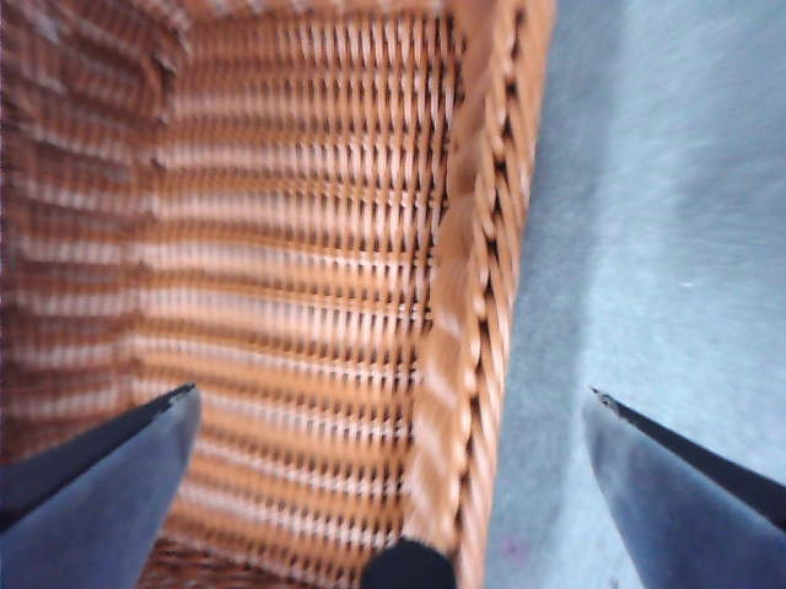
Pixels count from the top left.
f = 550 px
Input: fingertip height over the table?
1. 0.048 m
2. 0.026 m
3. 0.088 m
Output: 3
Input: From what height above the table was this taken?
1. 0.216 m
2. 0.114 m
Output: 1
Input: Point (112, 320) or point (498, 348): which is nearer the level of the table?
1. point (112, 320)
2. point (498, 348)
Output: 1
